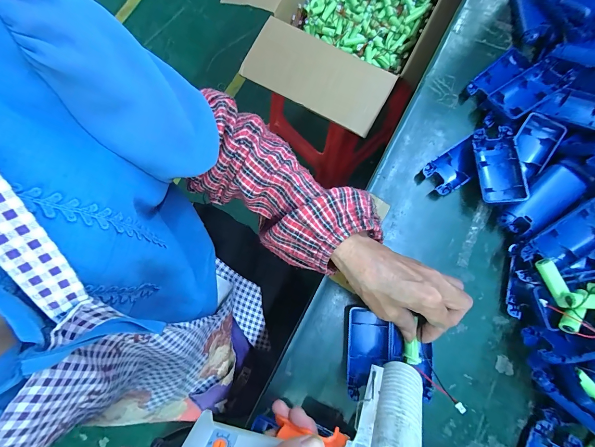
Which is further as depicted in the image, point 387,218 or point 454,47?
point 454,47

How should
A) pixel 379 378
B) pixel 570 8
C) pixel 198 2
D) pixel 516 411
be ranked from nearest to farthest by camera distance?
pixel 379 378 < pixel 516 411 < pixel 570 8 < pixel 198 2

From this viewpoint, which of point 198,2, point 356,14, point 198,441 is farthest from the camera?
point 198,2

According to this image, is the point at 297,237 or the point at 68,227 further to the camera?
the point at 297,237

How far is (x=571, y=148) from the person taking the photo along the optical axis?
314 millimetres

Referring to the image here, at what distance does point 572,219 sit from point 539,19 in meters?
0.256

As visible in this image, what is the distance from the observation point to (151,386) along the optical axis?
34.6 cm

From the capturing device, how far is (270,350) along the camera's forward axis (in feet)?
1.512

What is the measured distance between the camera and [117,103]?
0.200 meters

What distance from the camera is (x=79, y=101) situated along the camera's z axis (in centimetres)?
18.6

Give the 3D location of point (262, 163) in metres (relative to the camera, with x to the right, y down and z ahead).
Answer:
(-0.036, -0.061, 0.301)

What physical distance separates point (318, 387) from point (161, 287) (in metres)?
0.192

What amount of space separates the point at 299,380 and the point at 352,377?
0.057 m

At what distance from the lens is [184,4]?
1.160 meters

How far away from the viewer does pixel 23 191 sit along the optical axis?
153 mm

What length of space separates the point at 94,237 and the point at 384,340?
0.944 feet

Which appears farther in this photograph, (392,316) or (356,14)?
(356,14)

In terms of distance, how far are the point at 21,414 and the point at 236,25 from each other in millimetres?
1333

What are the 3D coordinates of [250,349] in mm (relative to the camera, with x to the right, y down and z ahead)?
(-74, 200, 458)

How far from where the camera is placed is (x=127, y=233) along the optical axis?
0.202 meters

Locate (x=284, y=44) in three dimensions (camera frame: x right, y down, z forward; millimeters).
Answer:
(-23, -333, 542)

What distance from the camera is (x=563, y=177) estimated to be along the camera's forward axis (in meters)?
0.305

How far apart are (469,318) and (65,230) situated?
1.227ft
